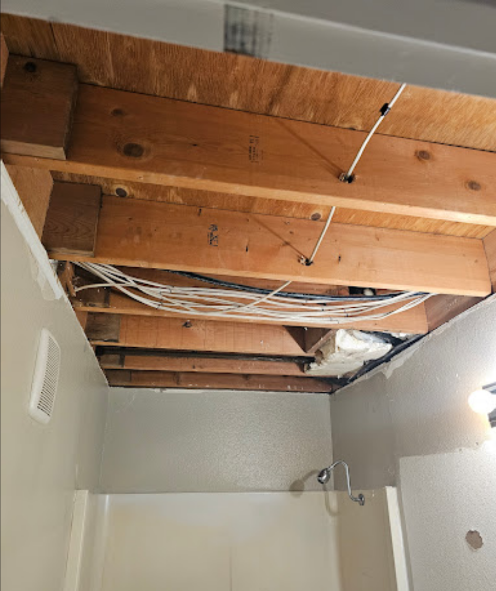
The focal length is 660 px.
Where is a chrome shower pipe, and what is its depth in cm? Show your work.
Position in the image: (327, 476)
Edge pixels: (324, 468), (365, 502)
Apparent size = √((365 − 324)² + (502 − 468)²) = 53 px
Real size ≈ 26.3 cm
Distance from the camera = focal length × real size ÷ apparent size = 660 × 26.3 ÷ 53 = 327.5 cm
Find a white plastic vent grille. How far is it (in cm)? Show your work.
Position in the image: (45, 378)
Edge pixels: (39, 422), (49, 332)
Apparent size = √((49 − 39)² + (422 − 332)²) = 91 px
Real size ≈ 27.3 cm
Distance from the camera = focal length × real size ÷ apparent size = 660 × 27.3 ÷ 91 = 198.0 cm
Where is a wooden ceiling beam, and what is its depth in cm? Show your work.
Position in the image: (283, 248)
Edge pixels: (49, 251), (487, 269)
Apparent size = √((487 − 49)² + (269 − 251)²) = 438 px
Real size ≈ 145.5 cm
Distance from the camera = focal length × real size ÷ apparent size = 660 × 145.5 ÷ 438 = 219.2 cm
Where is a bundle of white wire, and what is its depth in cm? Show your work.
Position in the image: (247, 300)
Edge pixels: (76, 289), (424, 300)
Apparent size = √((424 − 76)² + (300 − 289)²) = 348 px
Real size ≈ 128.9 cm
Distance from the camera = focal length × real size ÷ apparent size = 660 × 128.9 ÷ 348 = 244.5 cm
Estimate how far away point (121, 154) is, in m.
1.773
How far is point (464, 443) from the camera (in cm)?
237.6
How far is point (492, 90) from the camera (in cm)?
127.4
